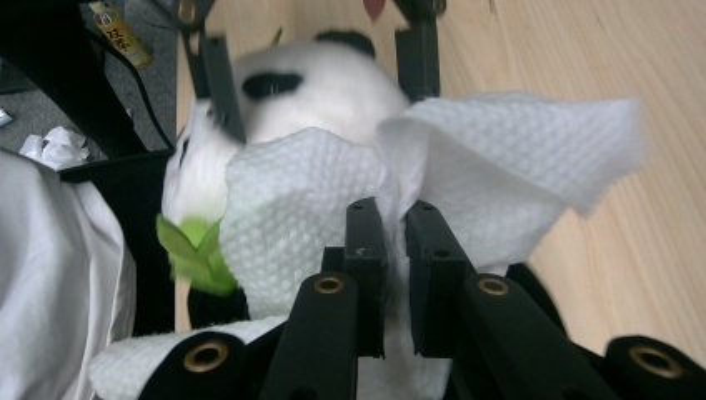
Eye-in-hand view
Depth difference? the surface at [22, 79] vs. the surface at [80, 382]. Report lengths in centimeters. Leave out the unit.

82.5

I need to know if the surface at [45, 40] is closer than 14 centimeters to the camera.

nope

Of the white wipe at [490, 179] and the surface at [675, 39], is the latter farther from the camera?

yep

